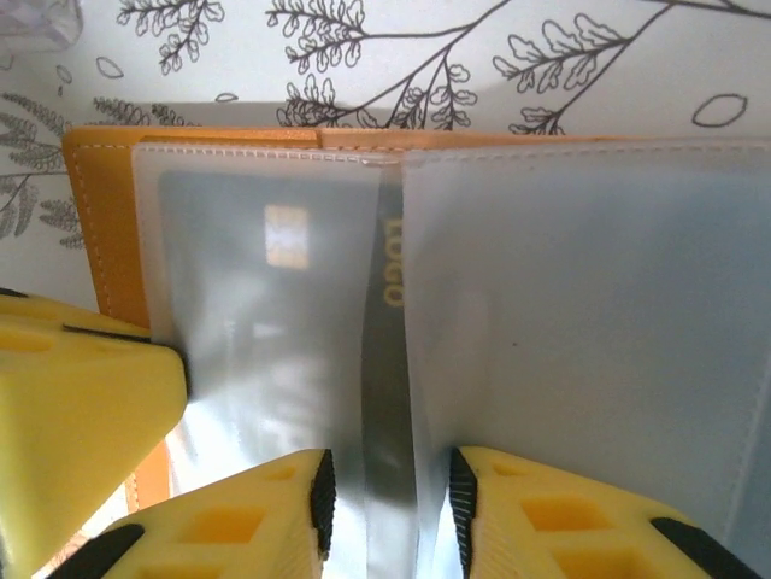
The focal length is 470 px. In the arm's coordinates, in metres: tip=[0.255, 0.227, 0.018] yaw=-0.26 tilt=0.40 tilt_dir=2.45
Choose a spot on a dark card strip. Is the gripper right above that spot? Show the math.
Dark card strip: at (388, 362)
Spot straight below the gripper: (396, 466)
Offset right in the picture: about -0.001 m
Offset up in the picture: about 0.023 m
Picture right, in the arm's axes = (cos(yaw), sin(yaw)) = (cos(-0.26), sin(-0.26)) = (0.966, -0.257)
Picture up, in the arm's axes = (-sin(yaw), cos(yaw)) = (0.257, 0.966)
Move = offset right * picture right + offset up * picture up = -0.001 * (0.966, -0.257) + 0.023 * (0.257, 0.966) = (0.005, 0.022) m
New position = tip + move = (0.255, 0.227) + (0.005, 0.022) = (0.260, 0.249) m
Length of the move = sqrt(0.005^2 + 0.022^2) = 0.023 m
Lined up (within 0.02 m)? 0.023 >= 0.02, so no
